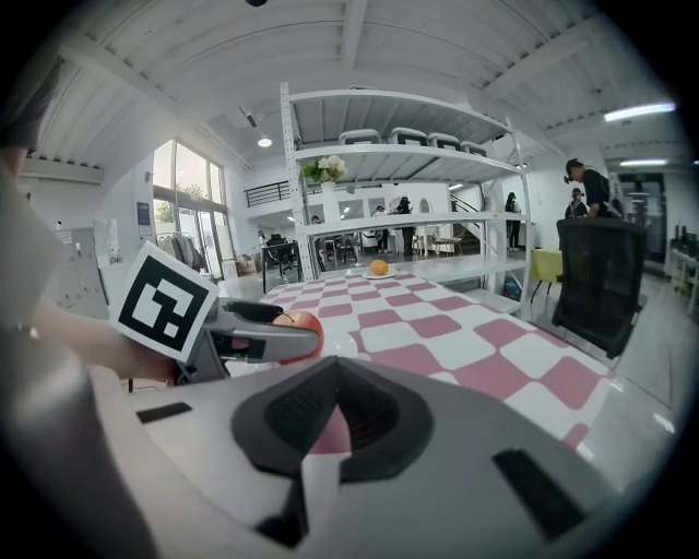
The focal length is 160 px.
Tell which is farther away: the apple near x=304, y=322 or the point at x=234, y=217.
The point at x=234, y=217.
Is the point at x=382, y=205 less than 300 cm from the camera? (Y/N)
N.
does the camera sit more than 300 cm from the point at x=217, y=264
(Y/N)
Y.
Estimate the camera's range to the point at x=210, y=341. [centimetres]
10.3 cm.
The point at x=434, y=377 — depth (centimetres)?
16.1 cm.
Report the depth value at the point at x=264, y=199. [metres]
5.932 m.
